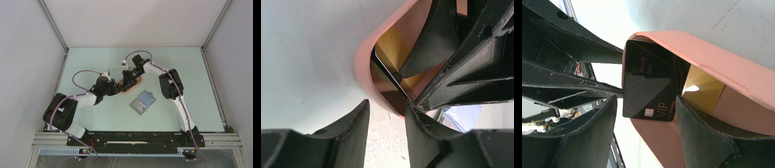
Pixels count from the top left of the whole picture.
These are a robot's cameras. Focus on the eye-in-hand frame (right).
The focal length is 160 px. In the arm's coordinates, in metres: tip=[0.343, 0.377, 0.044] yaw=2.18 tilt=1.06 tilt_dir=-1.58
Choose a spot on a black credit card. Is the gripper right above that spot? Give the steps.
Black credit card: at (648, 81)
Spot straight below the gripper: (646, 98)
Offset right in the picture: about 0.005 m
Offset up in the picture: about 0.019 m
Picture right, in the arm's axes = (cos(yaw), sin(yaw)) = (cos(2.18), sin(2.18)) = (-0.572, 0.820)
Picture up, in the arm's axes = (-sin(yaw), cos(yaw)) = (-0.820, -0.572)
Move = offset right * picture right + offset up * picture up = 0.005 * (-0.572, 0.820) + 0.019 * (-0.820, -0.572) = (-0.018, -0.007) m
Target = tip + move = (0.343, 0.377) + (-0.018, -0.007) = (0.325, 0.370) m
Distance to move = sqrt((-0.018)^2 + (-0.007)^2) = 0.019 m
Lined up (within 0.02 m)? 0.019 < 0.02, so yes
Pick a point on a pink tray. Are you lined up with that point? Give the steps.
Pink tray: at (746, 77)
Spot straight below the gripper: (646, 98)
Offset right in the picture: about 0.081 m
Offset up in the picture: about 0.044 m
Picture right, in the arm's axes = (cos(yaw), sin(yaw)) = (cos(2.18), sin(2.18)) = (-0.572, 0.820)
Picture up, in the arm's axes = (-sin(yaw), cos(yaw)) = (-0.820, -0.572)
Move = offset right * picture right + offset up * picture up = 0.081 * (-0.572, 0.820) + 0.044 * (-0.820, -0.572) = (-0.082, 0.041) m
Target = tip + move = (0.343, 0.377) + (-0.082, 0.041) = (0.261, 0.418) m
Distance to move = sqrt((-0.082)^2 + 0.041^2) = 0.092 m
Lined up (within 0.02 m)? 0.092 >= 0.02, so no
